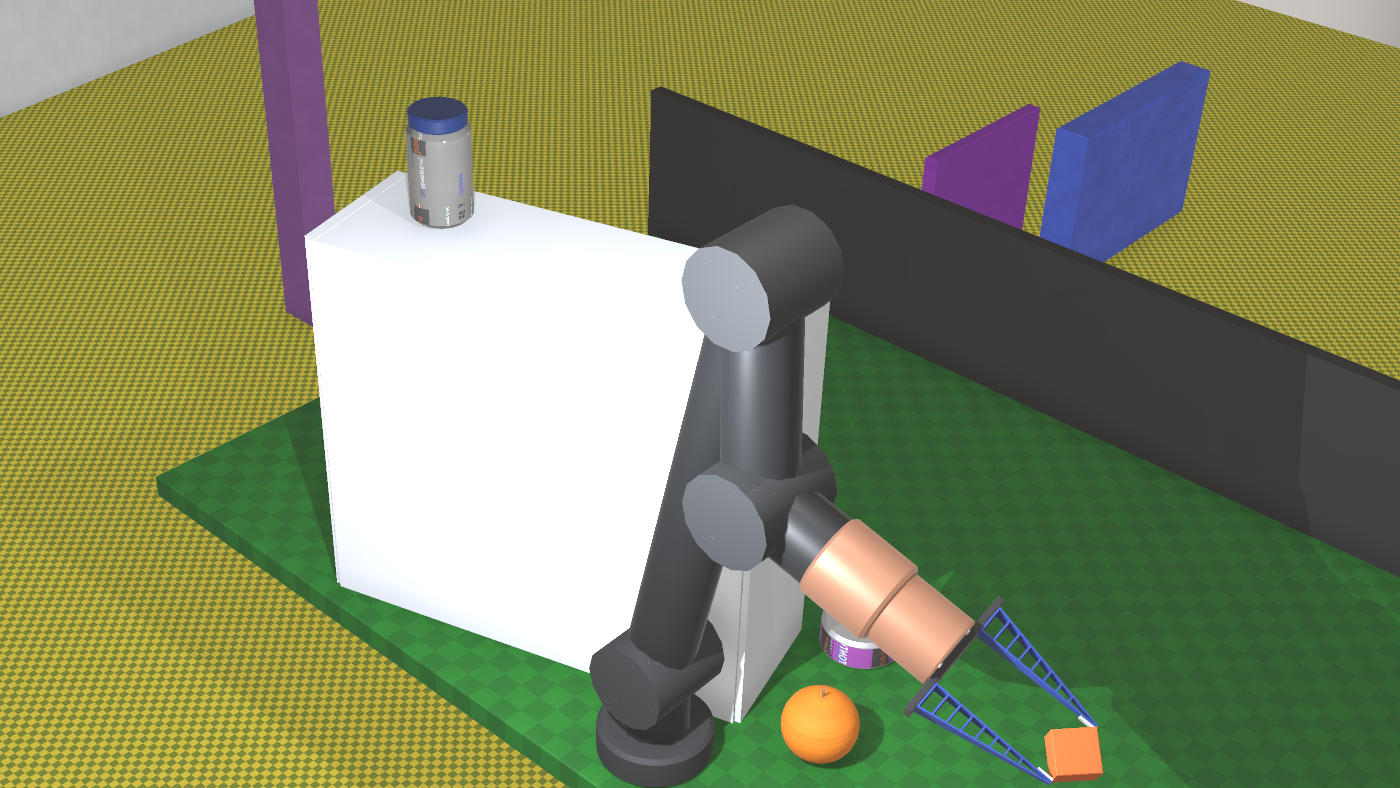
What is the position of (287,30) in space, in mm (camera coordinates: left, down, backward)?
(838, -738, -3667)

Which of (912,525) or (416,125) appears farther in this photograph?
(912,525)

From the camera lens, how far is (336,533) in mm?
1875

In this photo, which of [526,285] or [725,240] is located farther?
[526,285]

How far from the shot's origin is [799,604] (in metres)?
1.848

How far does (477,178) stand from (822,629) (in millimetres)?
3053

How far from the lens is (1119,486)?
6.947 ft

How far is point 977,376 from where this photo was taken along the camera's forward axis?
2291mm

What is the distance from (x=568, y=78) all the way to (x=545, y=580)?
12.044 ft

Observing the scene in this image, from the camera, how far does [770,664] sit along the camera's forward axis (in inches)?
71.11

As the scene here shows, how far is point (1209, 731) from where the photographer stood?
5.823ft

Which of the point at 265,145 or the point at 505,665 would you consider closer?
the point at 505,665

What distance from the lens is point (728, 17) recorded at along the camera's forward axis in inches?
225.08

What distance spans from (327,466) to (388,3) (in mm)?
4137

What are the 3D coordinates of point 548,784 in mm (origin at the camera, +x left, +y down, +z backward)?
(243, 627, -2899)

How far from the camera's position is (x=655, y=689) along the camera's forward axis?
5.285 ft

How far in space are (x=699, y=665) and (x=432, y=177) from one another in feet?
1.687
